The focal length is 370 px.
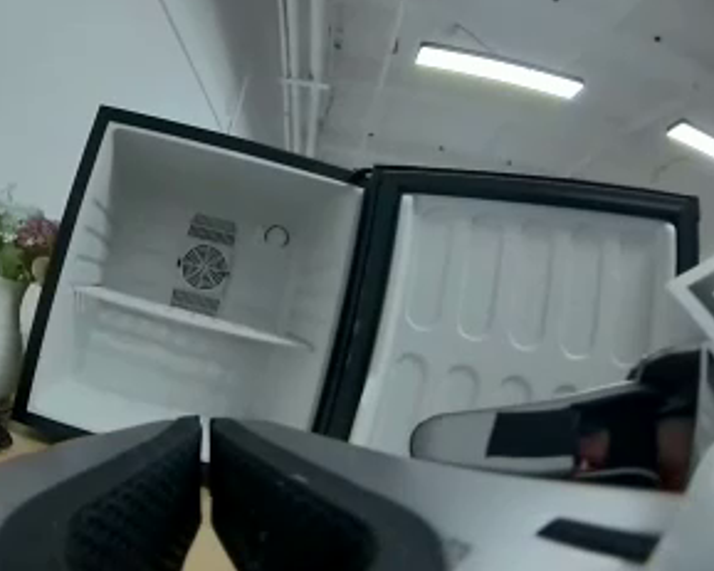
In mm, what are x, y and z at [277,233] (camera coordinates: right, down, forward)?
(-146, -98, 700)

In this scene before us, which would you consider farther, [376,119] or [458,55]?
[376,119]

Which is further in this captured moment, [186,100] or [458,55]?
[458,55]

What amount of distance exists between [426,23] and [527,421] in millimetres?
3799

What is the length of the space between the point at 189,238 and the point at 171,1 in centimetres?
138.9

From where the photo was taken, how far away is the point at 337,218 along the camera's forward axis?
0.58m

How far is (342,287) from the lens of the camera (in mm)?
526

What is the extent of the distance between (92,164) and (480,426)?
49.2 cm

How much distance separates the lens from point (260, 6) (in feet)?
8.10

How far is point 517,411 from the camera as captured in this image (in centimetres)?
17.1

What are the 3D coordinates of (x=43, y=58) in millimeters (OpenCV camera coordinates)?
(-779, -612, 627)

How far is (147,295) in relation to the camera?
594mm

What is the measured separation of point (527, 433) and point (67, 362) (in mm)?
575

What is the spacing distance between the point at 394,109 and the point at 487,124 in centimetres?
119.3

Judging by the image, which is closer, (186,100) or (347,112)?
(186,100)

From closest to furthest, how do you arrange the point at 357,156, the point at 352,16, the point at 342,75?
the point at 352,16, the point at 342,75, the point at 357,156

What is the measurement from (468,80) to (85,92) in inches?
155.83

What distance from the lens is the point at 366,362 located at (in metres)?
0.47

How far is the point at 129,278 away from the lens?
1.891 ft

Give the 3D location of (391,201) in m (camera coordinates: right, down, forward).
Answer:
(0.047, -0.106, 0.493)

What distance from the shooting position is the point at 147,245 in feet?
1.94

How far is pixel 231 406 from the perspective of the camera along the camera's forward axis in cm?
65.1

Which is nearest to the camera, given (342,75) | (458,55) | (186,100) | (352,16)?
(186,100)
